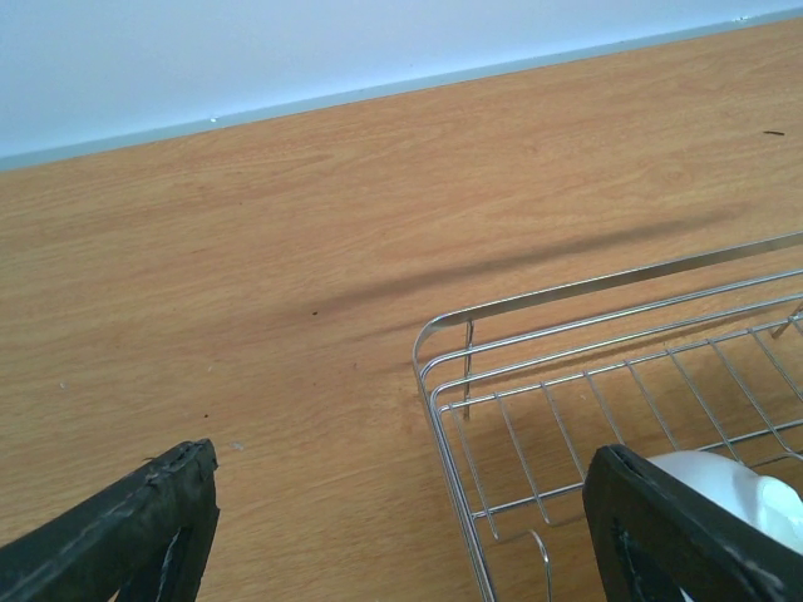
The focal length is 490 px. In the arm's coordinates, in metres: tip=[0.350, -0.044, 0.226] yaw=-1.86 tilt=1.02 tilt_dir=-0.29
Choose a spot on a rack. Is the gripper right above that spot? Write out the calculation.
Rack: at (695, 369)
Spot straight below the gripper: (400, 563)
Gap right in the image ≈ 0.204 m
Gap up in the image ≈ 0.121 m
Image right, in the arm's axes = (cos(yaw), sin(yaw)) = (cos(-1.86), sin(-1.86)) = (-0.285, -0.958)
Image up, in the arm's axes = (-sin(yaw), cos(yaw)) = (0.958, -0.285)
Move = gap right × image right + gap up × image up = 0.204 × (-0.285, -0.958) + 0.121 × (0.958, -0.285) = (0.058, -0.230) m
New position = tip + move = (0.350, -0.044) + (0.058, -0.230) = (0.408, -0.274) m
Distance to move = √(0.058² + (-0.230)²) = 0.237 m
Lined up (within 0.02 m)? 0.237 ≥ 0.02, so no
